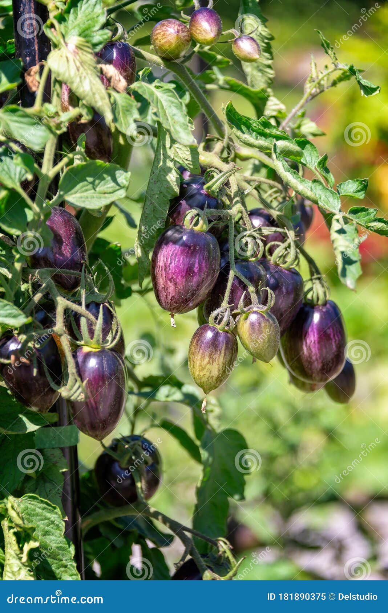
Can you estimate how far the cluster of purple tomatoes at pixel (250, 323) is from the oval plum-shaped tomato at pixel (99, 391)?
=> 89 mm
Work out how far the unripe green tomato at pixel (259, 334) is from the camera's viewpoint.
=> 505 mm
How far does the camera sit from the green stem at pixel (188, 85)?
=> 569 mm
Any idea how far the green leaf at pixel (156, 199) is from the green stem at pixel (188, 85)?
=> 87 mm
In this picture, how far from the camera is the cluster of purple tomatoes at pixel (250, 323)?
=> 508 mm
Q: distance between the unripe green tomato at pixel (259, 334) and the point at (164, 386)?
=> 217 mm
